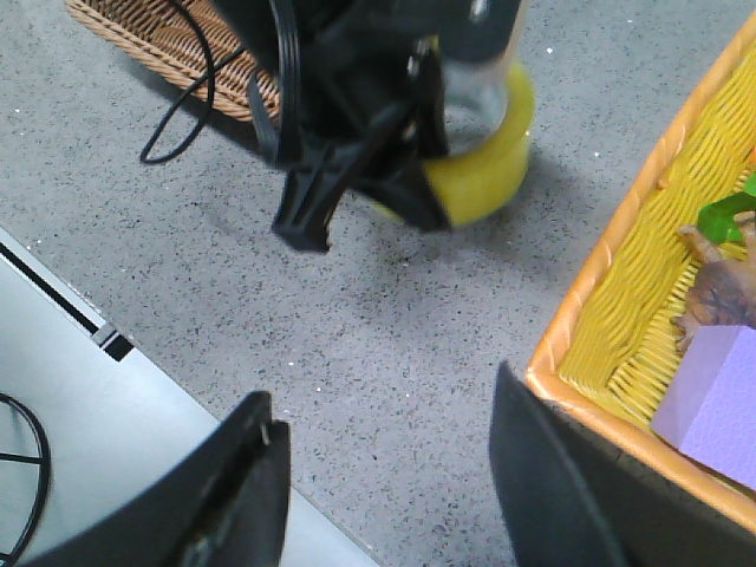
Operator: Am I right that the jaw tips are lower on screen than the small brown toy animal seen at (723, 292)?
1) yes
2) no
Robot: 1)
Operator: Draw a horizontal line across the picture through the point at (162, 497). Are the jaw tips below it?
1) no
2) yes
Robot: 1)
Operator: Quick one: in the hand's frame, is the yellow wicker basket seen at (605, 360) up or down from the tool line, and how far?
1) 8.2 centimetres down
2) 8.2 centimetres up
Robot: 1)
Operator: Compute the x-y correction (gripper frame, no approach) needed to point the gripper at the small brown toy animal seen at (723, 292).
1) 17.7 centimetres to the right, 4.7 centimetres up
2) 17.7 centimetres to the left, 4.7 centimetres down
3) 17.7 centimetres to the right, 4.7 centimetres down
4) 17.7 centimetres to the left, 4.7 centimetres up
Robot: 3)
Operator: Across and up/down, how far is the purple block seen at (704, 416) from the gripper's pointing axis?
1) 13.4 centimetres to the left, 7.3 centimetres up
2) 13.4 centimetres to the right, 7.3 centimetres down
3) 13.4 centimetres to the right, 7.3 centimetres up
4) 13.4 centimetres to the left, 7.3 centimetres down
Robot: 2)
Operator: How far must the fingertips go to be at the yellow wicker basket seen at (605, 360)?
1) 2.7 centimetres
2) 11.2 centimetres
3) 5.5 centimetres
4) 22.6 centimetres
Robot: 4)
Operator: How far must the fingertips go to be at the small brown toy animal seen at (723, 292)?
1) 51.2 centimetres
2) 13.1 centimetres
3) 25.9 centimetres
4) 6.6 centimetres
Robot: 3)
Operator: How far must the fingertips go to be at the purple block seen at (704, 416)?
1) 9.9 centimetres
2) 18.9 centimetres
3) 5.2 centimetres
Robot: 2)
